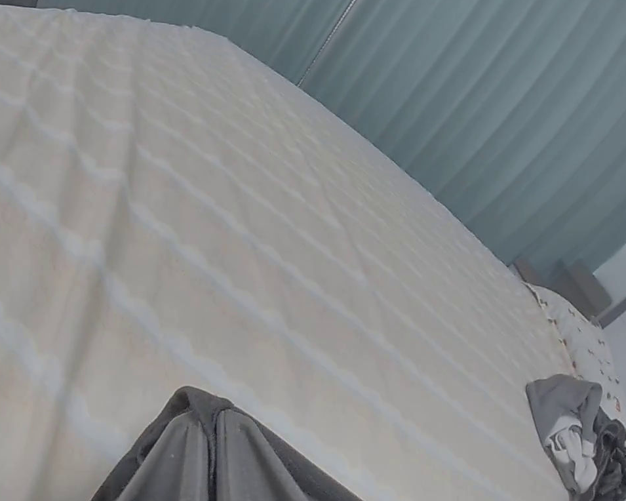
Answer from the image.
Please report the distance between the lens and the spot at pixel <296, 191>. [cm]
48.5 cm
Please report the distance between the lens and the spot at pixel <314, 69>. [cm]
135.9 cm
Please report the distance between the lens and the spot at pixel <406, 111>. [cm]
140.3 cm
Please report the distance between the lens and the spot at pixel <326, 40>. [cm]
130.1 cm
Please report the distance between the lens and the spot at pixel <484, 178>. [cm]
149.0 cm
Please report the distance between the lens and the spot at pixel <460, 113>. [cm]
138.0 cm
